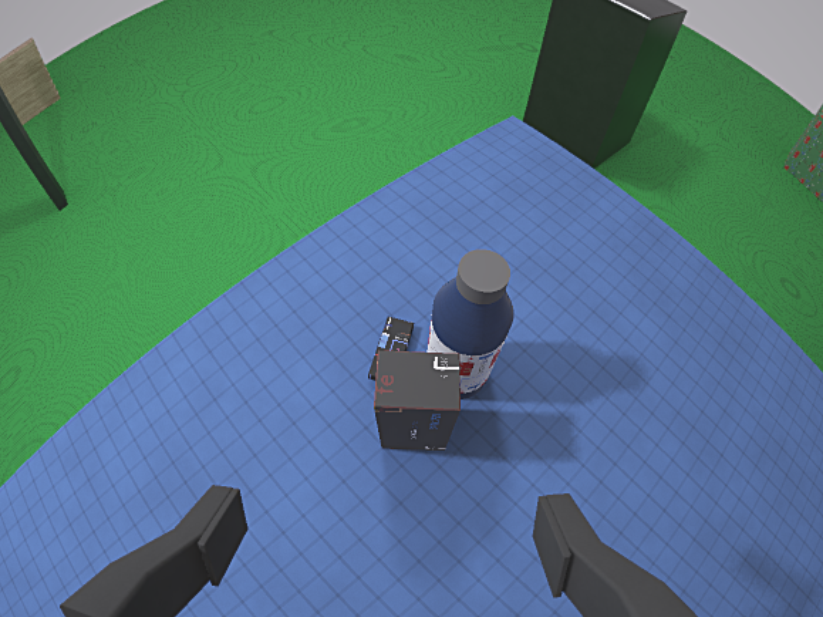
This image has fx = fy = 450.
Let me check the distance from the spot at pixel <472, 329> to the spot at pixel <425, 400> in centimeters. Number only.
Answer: 5.2
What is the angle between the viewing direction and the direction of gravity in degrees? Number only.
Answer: 31
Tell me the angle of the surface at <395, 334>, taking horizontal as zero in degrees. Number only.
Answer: 0
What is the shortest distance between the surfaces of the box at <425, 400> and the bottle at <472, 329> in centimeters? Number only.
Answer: 0.9
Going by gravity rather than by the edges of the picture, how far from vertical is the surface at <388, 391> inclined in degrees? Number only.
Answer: 90
